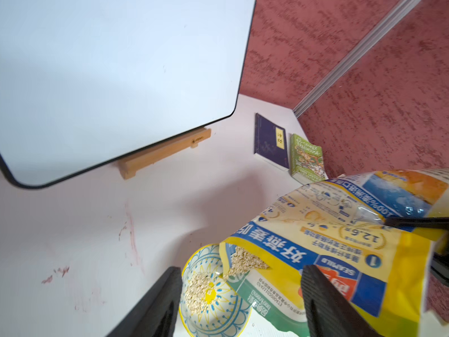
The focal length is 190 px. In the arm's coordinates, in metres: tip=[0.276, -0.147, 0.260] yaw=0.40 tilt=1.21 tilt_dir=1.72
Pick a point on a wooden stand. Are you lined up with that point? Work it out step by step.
Wooden stand: at (130, 164)
Spot straight below the gripper: (141, 306)
Gap right in the picture ≈ -0.076 m
Gap up in the picture ≈ 0.161 m
Picture right, in the arm's axes = (cos(yaw), sin(yaw)) = (cos(0.40), sin(0.40)) = (0.921, 0.389)
Picture up, in the arm's axes = (-sin(yaw), cos(yaw)) = (-0.389, 0.921)
Move = gap right · picture right + gap up · picture up = -0.076 · (0.921, 0.389) + 0.161 · (-0.389, 0.921) = (-0.133, 0.119) m
Goal = tip + move = (0.276, -0.147) + (-0.133, 0.119) = (0.143, -0.028) m
Length of the move = √((-0.133)² + 0.119²) = 0.178 m
Lined up (within 0.02 m)? 0.178 ≥ 0.02, so no
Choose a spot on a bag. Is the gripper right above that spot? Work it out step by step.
Bag: at (321, 226)
Spot straight below the gripper: (141, 306)
Gap right in the picture ≈ 0.137 m
Gap up in the picture ≈ 0.066 m
Picture right, in the arm's axes = (cos(yaw), sin(yaw)) = (cos(0.40), sin(0.40)) = (0.921, 0.389)
Picture up, in the arm's axes = (-sin(yaw), cos(yaw)) = (-0.389, 0.921)
Move = gap right · picture right + gap up · picture up = 0.137 · (0.921, 0.389) + 0.066 · (-0.389, 0.921) = (0.101, 0.114) m
Goal = tip + move = (0.276, -0.147) + (0.101, 0.114) = (0.377, -0.033) m
Length of the move = √(0.101² + 0.114²) = 0.152 m
Lined up (within 0.02 m)? 0.152 ≥ 0.02, so no
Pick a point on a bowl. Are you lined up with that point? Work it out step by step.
Bowl: at (222, 320)
Spot straight below the gripper: (141, 306)
Gap right in the picture ≈ 0.116 m
Gap up in the picture ≈ -0.013 m
Picture right, in the arm's axes = (cos(yaw), sin(yaw)) = (cos(0.40), sin(0.40)) = (0.921, 0.389)
Picture up, in the arm's axes = (-sin(yaw), cos(yaw)) = (-0.389, 0.921)
Move = gap right · picture right + gap up · picture up = 0.116 · (0.921, 0.389) + (-0.013) · (-0.389, 0.921) = (0.112, 0.033) m
Goal = tip + move = (0.276, -0.147) + (0.112, 0.033) = (0.388, -0.114) m
Length of the move = √(0.112² + 0.033²) = 0.117 m
Lined up (within 0.02 m)? 0.117 ≥ 0.02, so no
